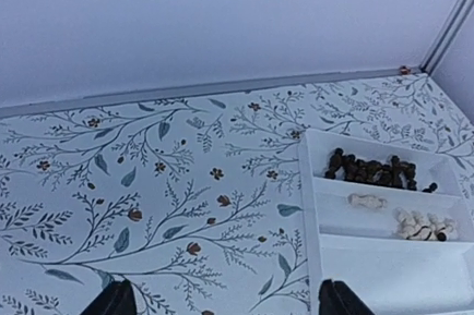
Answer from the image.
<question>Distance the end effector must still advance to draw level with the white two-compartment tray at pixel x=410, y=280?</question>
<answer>20.5 cm</answer>
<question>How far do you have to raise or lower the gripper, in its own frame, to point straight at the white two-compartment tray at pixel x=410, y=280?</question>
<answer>down by 27.5 cm</answer>
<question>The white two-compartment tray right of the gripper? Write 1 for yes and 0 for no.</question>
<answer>1</answer>
